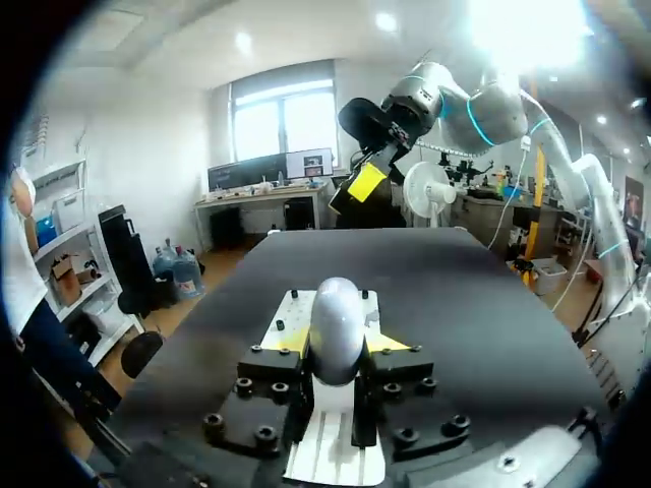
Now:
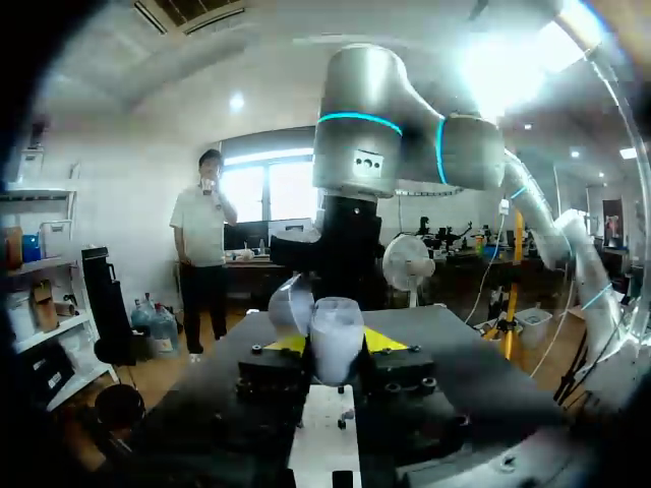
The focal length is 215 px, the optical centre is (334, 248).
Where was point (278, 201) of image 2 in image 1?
[294, 134]
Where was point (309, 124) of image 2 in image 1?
[324, 57]
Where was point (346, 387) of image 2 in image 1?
[368, 294]
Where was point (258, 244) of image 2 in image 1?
[277, 176]
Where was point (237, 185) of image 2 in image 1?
[251, 122]
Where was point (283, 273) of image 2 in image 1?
[303, 202]
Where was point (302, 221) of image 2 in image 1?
[321, 151]
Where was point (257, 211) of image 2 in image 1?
[274, 145]
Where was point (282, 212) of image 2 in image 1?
[299, 145]
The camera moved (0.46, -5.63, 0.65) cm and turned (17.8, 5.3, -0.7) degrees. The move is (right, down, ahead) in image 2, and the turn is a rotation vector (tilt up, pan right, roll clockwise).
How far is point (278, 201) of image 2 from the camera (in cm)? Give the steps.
In image 1: (294, 134)
Lens distortion: too large to triangulate
Estimated depth ≈ 300.2 cm
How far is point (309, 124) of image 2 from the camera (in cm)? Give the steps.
In image 1: (324, 57)
Lens distortion: too large to triangulate
Estimated depth ≈ 263.9 cm
